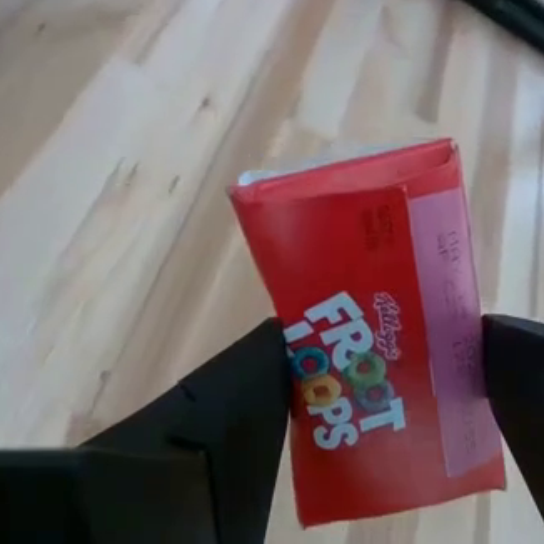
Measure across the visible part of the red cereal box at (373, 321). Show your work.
Real span ≈ 6.5 cm
Opposite edges: (341, 162), (412, 507)
Apparent span = √((412 − 341)² + (507 − 162)²) = 352 px
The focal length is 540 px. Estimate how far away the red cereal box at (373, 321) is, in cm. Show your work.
Depth = focal length × real span / apparent span = 540 × 6.5 / 352 = 10.0 cm
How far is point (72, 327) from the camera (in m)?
0.303
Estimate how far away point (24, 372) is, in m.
0.283
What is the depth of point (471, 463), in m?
0.102
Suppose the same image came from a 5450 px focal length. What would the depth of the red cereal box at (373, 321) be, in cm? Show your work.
Depth = focal length × real span / apparent span = 5450 × 6.5 / 352 = 100.6 cm
